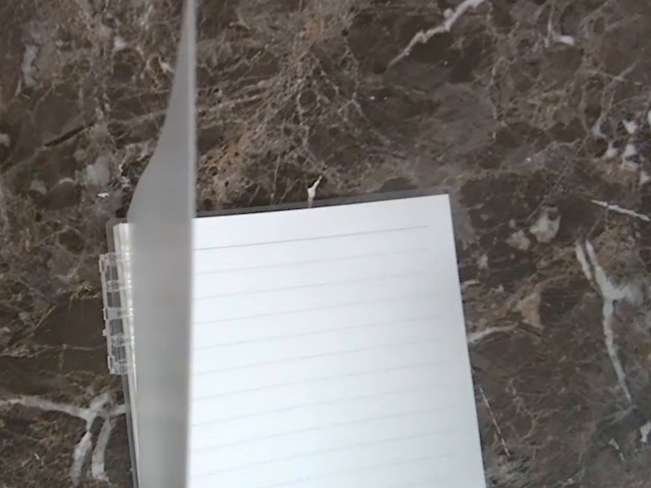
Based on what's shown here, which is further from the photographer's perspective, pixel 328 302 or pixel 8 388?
pixel 328 302

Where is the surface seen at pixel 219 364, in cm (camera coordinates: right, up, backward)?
(-4.3, -4.6, -22.3)

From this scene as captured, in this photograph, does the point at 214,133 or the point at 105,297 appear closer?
the point at 105,297

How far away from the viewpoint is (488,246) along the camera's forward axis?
278 millimetres

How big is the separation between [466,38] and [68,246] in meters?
0.198

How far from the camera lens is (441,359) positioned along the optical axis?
10.34 inches

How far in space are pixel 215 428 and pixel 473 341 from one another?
120 mm

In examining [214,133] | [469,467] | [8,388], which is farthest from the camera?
[469,467]

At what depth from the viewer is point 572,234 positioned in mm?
295

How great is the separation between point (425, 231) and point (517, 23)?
0.103 m

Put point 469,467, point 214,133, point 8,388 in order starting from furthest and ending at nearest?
point 469,467, point 214,133, point 8,388

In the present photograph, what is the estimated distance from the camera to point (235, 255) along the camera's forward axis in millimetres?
231

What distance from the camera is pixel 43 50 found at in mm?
210

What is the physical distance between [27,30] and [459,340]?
220 millimetres

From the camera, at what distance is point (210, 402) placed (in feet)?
0.721

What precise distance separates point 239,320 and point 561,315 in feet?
0.487

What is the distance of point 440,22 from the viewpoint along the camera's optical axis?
28.1 centimetres

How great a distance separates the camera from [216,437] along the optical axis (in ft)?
0.720

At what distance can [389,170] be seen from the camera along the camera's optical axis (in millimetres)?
263

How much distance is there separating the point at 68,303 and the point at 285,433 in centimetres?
10.1

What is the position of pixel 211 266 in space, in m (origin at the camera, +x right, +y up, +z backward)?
(-0.047, -0.009, -0.226)

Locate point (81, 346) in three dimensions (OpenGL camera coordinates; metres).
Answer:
(-0.095, -0.038, -0.204)

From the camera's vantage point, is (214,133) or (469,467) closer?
(214,133)
